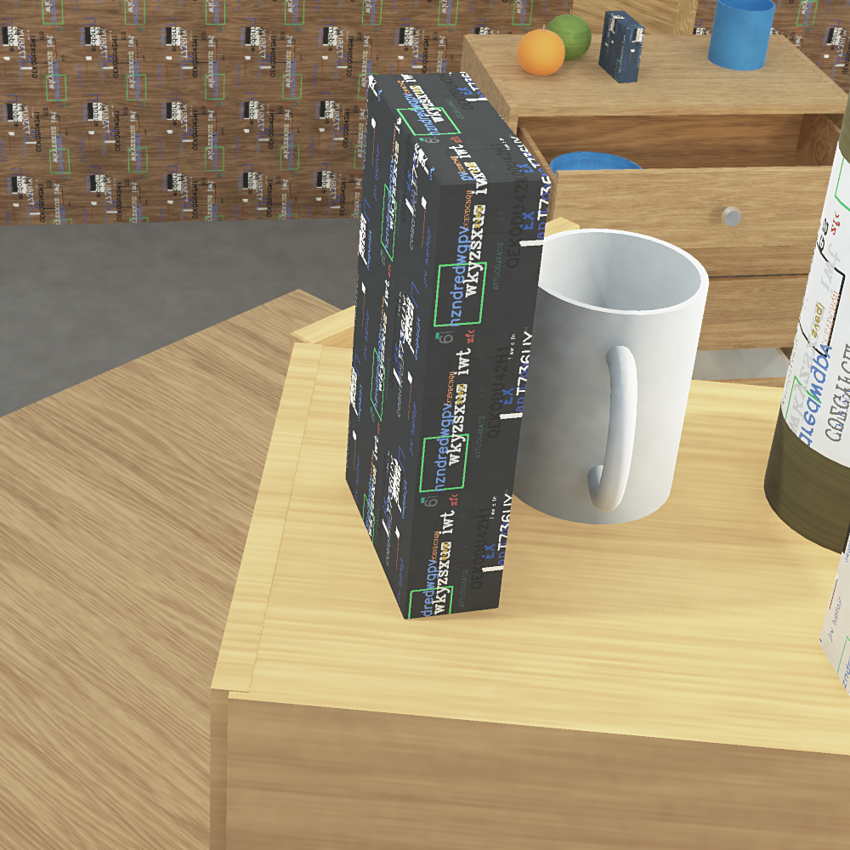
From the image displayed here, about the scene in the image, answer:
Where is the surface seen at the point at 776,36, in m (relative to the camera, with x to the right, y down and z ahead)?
(0.568, -0.627, 2.711)

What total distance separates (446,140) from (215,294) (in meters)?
2.74

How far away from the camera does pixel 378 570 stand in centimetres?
64.2

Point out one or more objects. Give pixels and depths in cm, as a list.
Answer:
- mug (606, 371): 64.0 cm

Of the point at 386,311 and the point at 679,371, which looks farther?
the point at 679,371

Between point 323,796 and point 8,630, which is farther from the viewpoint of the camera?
point 8,630

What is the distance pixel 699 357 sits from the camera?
113.49 inches

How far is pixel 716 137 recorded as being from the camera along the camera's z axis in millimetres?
2583

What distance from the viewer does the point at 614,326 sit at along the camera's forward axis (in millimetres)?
630

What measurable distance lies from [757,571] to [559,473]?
87 millimetres

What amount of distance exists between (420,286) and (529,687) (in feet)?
0.49

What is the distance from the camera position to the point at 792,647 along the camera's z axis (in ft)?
2.04

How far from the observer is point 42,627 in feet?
4.23

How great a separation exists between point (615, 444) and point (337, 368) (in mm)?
190

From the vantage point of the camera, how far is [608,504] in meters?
0.64

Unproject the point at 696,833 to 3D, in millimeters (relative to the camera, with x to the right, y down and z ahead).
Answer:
(97, 146, 598)

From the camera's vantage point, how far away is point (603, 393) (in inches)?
25.42

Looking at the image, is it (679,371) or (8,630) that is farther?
(8,630)
